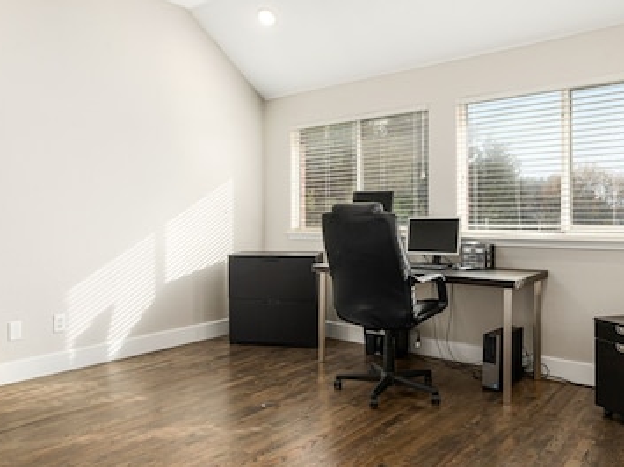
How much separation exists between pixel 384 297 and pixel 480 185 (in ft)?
4.77

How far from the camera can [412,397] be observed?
3.36m

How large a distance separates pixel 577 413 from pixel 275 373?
1.90m

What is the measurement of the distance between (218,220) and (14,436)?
2.69 metres

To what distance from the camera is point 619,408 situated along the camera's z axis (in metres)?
2.97

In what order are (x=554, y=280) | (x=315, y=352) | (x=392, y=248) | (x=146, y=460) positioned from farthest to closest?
(x=315, y=352) > (x=554, y=280) > (x=392, y=248) > (x=146, y=460)

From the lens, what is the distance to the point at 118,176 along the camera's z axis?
13.7ft

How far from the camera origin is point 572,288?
371 centimetres

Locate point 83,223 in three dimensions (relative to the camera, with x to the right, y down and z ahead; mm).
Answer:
(-1714, -73, 3937)

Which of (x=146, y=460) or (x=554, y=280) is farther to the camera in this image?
(x=554, y=280)

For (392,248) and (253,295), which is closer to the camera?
(392,248)

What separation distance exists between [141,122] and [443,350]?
3037 millimetres

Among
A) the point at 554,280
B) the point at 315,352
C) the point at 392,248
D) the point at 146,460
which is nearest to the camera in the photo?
the point at 146,460

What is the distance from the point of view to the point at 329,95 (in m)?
5.01

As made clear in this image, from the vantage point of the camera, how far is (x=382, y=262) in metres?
3.21

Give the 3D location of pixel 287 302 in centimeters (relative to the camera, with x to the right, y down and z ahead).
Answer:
(-22, 59, 462)

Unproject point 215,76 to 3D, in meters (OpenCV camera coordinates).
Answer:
(-0.91, -1.47, 4.95)

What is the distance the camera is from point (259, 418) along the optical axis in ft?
9.75

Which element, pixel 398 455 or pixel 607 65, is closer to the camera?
pixel 398 455

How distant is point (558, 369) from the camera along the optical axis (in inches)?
148

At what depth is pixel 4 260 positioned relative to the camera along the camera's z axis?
3490 millimetres

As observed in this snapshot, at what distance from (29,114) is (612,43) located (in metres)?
3.89

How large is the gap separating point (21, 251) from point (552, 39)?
3915mm
